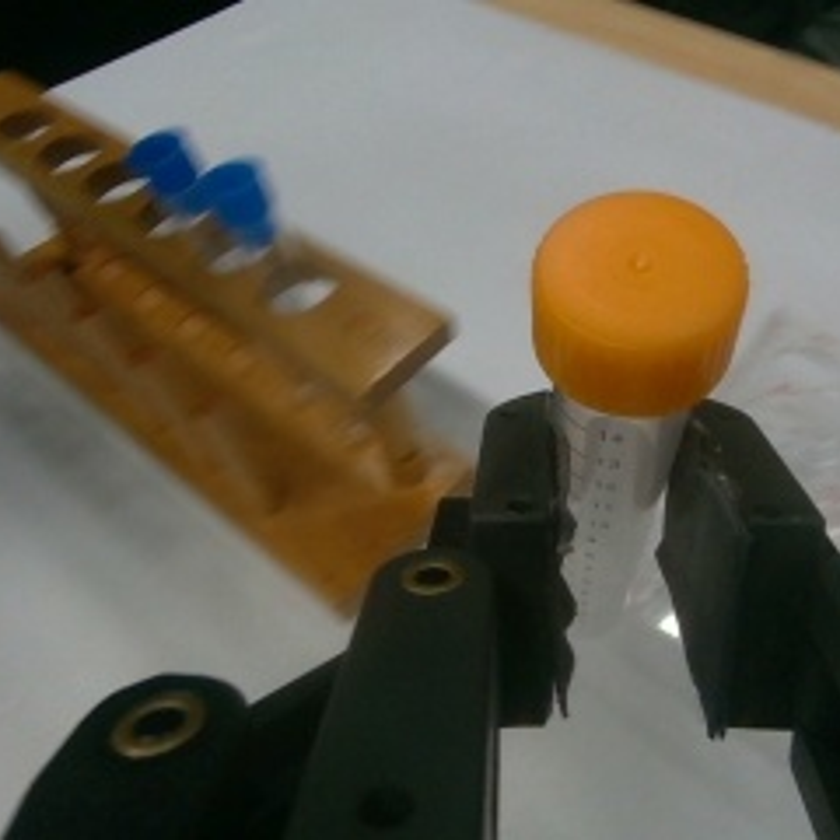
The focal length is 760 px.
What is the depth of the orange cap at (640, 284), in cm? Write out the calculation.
Real span ≈ 2.1 cm
Edge pixels: (640, 194), (640, 414)
Span in pixels = 414 − 194 = 220 px
Depth = focal length × real span ÷ span in pixels = 760 × 2.1 ÷ 220 = 7.3 cm
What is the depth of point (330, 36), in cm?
49.6
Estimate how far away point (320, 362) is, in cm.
20.3
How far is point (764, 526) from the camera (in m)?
0.07
